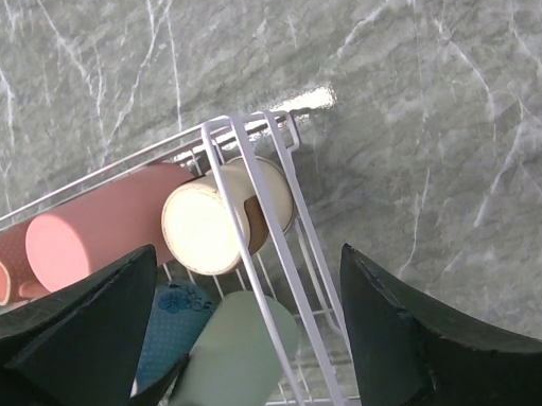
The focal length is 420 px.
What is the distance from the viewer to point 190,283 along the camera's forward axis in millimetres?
395

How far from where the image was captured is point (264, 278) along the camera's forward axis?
0.42m

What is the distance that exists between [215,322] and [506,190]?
24.6cm

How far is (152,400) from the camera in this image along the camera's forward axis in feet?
0.81

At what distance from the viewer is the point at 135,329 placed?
0.12m

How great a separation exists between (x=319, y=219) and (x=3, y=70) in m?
0.43

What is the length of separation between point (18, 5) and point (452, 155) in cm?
48.6

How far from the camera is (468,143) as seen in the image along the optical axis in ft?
1.04

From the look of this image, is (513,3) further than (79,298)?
Yes

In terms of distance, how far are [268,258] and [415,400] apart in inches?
13.14

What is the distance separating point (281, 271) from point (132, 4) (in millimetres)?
300

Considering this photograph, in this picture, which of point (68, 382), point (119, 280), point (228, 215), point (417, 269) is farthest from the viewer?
point (417, 269)

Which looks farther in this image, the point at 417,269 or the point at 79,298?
the point at 417,269

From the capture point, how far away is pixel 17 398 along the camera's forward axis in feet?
0.21

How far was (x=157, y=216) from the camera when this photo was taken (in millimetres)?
310

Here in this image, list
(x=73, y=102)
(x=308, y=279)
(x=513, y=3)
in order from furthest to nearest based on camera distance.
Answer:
1. (x=73, y=102)
2. (x=308, y=279)
3. (x=513, y=3)

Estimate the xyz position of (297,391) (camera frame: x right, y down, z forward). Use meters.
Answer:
(0.017, 0.119, 0.262)

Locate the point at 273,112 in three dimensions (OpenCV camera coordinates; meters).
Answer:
(0.002, -0.078, 0.362)

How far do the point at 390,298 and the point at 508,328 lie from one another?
0.30 meters

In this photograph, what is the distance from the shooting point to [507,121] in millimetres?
304

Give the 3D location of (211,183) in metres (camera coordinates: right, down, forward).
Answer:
(-0.038, -0.012, 0.266)

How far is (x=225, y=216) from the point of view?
0.26 m

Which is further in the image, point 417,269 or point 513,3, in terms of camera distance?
point 417,269
